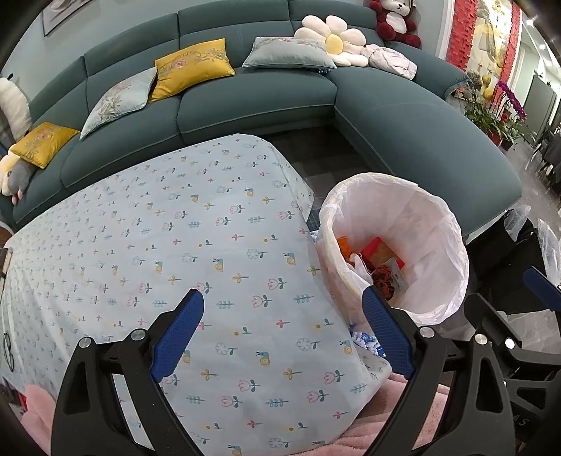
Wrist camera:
Kindly provide the distance between the white liner at (438, 210) and the table at (140, 228).
52.4 centimeters
Going by depth from the camera, is the white liner at (438, 210) the nearer one relative to the point at (304, 137)?
yes
How far is the table at (140, 228) from me, looking through this camera?
32.1 centimeters
Find the real distance, not the image one, between the point at (304, 137) and the point at (373, 282).
103.0 centimeters
